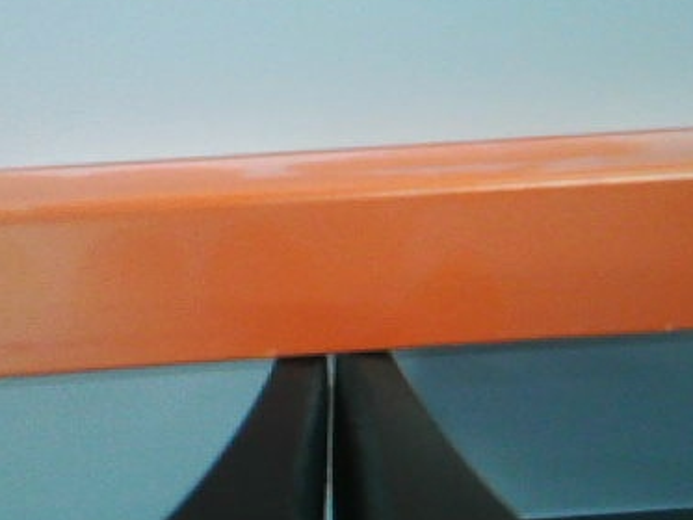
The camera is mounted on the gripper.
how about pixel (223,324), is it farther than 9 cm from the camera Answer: yes
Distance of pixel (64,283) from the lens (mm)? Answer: Relative to the camera, pixel (64,283) sits at a depth of 122 mm.
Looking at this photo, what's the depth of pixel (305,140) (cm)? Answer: In camera coordinates, pixel (305,140) has a depth of 15.1 cm.
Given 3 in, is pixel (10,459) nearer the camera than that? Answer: no
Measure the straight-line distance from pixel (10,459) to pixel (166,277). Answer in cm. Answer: The straight-line distance between pixel (10,459) and pixel (166,277) is 5.5 cm.
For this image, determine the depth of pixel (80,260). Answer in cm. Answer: The z-distance from the camera to pixel (80,260) is 12.2 cm.
